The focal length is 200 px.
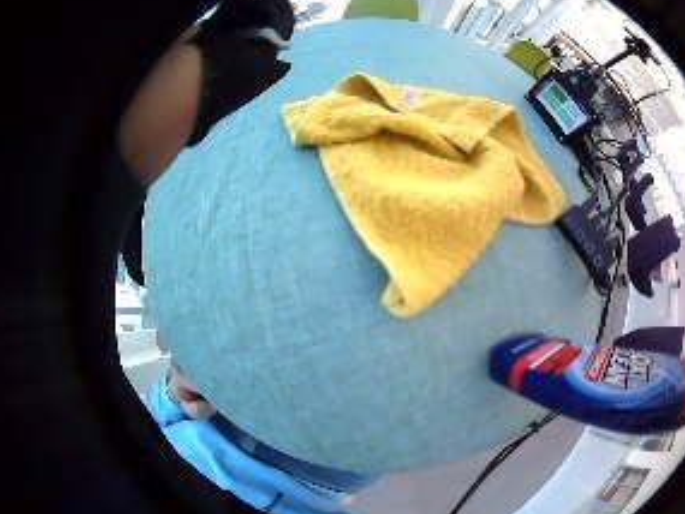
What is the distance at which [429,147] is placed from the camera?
13.7 cm

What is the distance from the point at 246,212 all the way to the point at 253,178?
1.27 inches

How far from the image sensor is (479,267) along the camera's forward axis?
5.16 inches

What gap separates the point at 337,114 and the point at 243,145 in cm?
10.5

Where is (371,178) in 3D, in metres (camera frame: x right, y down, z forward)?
(0.018, -0.053, 0.127)

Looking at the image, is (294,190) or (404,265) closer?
(404,265)

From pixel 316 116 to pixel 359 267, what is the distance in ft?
0.45

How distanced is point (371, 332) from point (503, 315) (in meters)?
0.11

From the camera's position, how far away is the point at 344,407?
0.12 meters

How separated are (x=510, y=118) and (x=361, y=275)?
10.07 inches

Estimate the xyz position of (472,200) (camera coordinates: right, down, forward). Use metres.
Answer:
(0.082, -0.038, 0.105)

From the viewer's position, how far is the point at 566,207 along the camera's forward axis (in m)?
0.12

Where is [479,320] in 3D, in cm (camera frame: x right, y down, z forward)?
(10.4, 5.2, 12.3)

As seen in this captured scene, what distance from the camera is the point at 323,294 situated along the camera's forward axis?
0.14 meters

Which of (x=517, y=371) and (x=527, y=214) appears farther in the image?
(x=527, y=214)

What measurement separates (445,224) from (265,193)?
0.464 feet

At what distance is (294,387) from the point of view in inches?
4.87

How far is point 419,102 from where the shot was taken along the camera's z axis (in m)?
0.14

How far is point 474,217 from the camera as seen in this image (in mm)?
105

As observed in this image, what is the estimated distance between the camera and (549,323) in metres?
0.11
